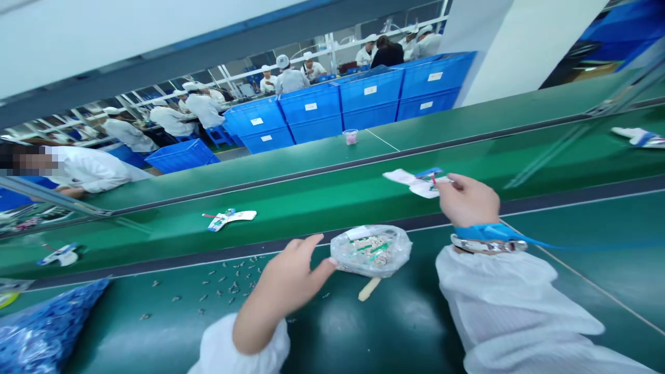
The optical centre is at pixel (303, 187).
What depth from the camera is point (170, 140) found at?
587.3 centimetres

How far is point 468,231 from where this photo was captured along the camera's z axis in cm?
21.5

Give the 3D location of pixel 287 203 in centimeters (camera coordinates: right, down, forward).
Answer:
(-5.4, 7.2, 54.4)

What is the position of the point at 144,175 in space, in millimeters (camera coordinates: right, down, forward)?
(-1237, -122, 1273)

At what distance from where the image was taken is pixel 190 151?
188.0cm

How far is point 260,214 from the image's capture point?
0.536 metres

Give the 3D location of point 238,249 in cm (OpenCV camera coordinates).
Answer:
(-17.7, 22.4, 44.8)

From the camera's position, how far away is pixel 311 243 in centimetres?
24.5

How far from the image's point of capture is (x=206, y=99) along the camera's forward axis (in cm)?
288.0

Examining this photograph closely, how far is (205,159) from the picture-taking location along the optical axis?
211.7 cm

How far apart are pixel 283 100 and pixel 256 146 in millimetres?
644

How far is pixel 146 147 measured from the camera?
3.822 m

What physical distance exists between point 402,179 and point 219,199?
703mm

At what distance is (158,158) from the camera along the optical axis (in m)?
1.854
